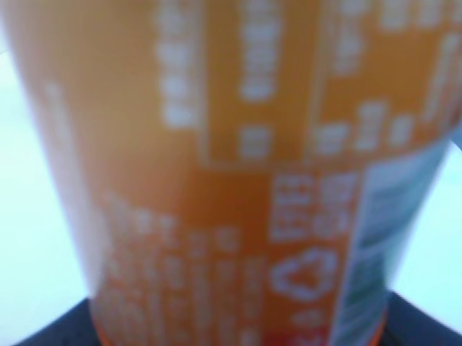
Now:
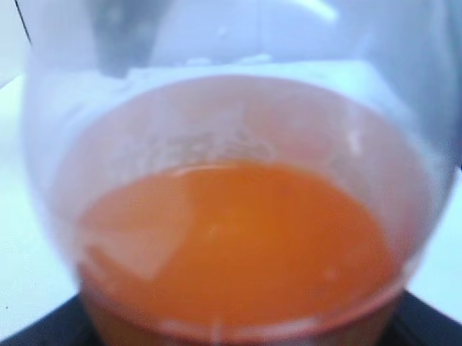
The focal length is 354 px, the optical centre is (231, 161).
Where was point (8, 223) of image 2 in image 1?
out of view
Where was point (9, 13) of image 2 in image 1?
out of view
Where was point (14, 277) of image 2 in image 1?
out of view
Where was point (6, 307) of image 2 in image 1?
out of view
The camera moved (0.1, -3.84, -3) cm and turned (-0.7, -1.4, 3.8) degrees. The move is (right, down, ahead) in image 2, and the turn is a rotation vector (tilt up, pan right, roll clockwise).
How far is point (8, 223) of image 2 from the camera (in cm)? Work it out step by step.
Match in image 1: out of view, so can't triangulate
Depth ~ 30.9 cm
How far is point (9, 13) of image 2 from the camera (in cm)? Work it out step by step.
Match in image 1: out of view, so can't triangulate
Depth ~ 58.2 cm
